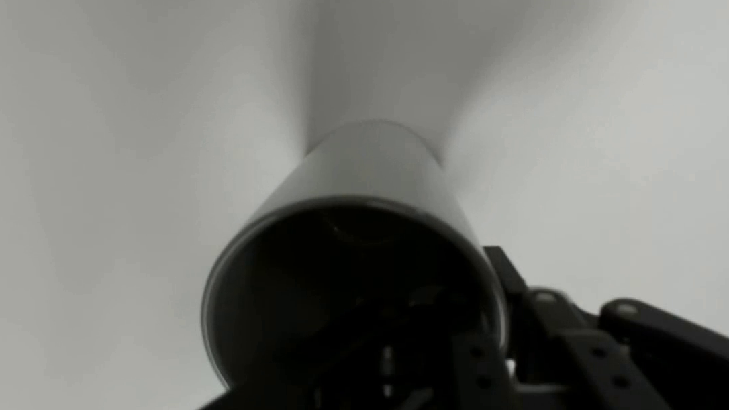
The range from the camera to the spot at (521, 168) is 255 mm.
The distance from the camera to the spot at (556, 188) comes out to 261 mm.
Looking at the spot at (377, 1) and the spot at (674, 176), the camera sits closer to the spot at (377, 1).
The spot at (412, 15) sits 217 mm from the camera.
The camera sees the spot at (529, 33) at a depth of 220 mm.
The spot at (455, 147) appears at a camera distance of 248 mm.
